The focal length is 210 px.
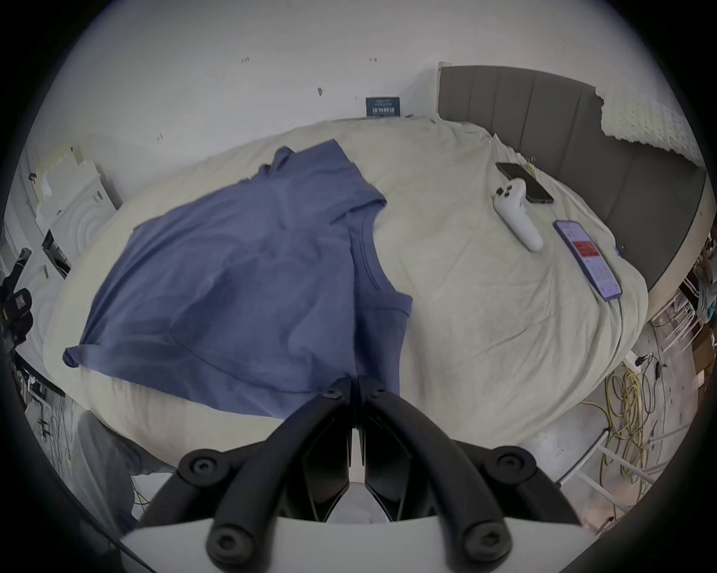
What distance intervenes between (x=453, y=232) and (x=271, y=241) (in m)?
0.23

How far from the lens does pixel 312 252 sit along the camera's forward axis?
0.740 feet

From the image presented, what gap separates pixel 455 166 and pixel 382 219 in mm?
240

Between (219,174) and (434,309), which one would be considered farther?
(219,174)

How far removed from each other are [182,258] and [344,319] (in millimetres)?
293

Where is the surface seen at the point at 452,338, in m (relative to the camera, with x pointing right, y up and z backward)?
(0.083, -0.046, -0.174)

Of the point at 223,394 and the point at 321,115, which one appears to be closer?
the point at 223,394

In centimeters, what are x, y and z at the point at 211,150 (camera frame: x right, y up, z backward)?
(-82.4, 76.6, -83.4)

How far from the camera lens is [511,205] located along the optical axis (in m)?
0.24

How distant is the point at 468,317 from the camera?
0.18m

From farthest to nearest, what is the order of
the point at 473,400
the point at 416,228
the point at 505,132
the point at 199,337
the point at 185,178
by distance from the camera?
the point at 185,178
the point at 505,132
the point at 416,228
the point at 199,337
the point at 473,400

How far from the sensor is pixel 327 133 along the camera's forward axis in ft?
1.98

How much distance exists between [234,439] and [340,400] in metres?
0.14

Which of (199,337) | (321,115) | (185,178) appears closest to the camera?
(199,337)

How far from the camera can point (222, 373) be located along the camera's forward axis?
16.3 cm

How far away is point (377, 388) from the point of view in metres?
0.09

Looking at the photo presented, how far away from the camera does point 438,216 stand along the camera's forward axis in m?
0.27

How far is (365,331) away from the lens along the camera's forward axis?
17.6cm

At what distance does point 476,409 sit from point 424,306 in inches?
4.13

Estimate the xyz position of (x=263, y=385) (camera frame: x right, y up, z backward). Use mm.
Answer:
(-82, -86, -160)

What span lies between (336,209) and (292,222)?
0.210 ft

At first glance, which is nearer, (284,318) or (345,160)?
(284,318)

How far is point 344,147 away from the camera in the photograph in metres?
0.46
